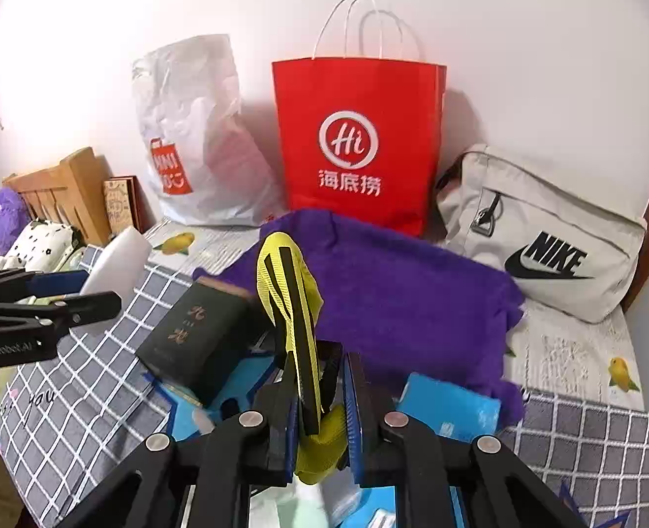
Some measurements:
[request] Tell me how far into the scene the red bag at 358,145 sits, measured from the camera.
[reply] Around 38.9 centimetres.
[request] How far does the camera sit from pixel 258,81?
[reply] Around 48.9 centimetres.
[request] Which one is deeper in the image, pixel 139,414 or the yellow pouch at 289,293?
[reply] Pixel 139,414.
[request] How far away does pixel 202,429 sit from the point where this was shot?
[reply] Around 23.8 centimetres.
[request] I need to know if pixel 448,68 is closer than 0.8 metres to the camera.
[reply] Yes.
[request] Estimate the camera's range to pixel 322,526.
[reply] Around 16.0 centimetres.
